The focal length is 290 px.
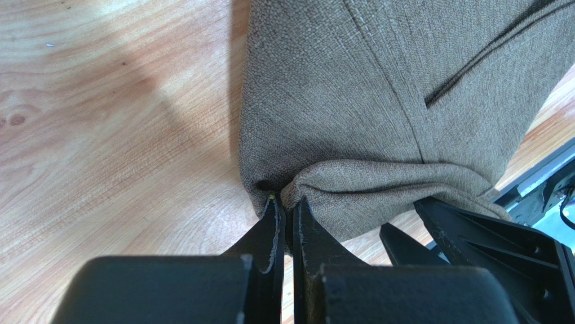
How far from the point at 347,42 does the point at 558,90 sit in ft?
0.75

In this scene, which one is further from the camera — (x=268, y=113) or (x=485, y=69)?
(x=485, y=69)

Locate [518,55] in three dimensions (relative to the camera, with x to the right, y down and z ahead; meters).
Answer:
(0.136, -0.065, 0.173)

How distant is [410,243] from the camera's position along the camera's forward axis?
21.2cm

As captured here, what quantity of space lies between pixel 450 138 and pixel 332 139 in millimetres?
91

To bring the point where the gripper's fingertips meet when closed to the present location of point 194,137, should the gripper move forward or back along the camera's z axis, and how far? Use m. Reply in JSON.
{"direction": "back", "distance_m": 0.031}

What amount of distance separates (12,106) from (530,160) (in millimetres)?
390

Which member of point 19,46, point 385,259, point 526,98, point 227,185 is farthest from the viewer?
point 385,259

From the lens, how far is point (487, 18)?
0.15 meters

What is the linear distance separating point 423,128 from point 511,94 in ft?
0.26

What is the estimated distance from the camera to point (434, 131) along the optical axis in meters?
0.17

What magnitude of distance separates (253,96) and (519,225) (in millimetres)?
183

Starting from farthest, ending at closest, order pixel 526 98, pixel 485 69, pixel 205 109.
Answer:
1. pixel 526 98
2. pixel 485 69
3. pixel 205 109

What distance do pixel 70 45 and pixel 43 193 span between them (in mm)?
54

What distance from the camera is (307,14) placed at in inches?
4.28

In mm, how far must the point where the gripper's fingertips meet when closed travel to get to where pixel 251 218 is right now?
25

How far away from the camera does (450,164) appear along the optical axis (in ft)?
0.65

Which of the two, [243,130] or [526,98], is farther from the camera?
[526,98]

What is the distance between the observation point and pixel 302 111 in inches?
5.12

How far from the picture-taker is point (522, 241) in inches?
7.00

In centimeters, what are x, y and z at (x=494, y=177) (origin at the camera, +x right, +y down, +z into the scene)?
(17.2, 1.1, 24.4)

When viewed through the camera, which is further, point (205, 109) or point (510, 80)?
point (510, 80)

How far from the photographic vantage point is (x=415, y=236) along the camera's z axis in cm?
26.5

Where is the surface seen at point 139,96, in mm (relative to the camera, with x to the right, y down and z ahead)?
(-53, -24, 101)

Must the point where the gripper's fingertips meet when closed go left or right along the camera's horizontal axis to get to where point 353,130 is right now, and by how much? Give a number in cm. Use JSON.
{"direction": "right", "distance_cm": 3.2}

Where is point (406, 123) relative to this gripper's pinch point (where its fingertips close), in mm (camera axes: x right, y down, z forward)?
(64, -42, 11)

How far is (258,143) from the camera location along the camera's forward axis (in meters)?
0.13
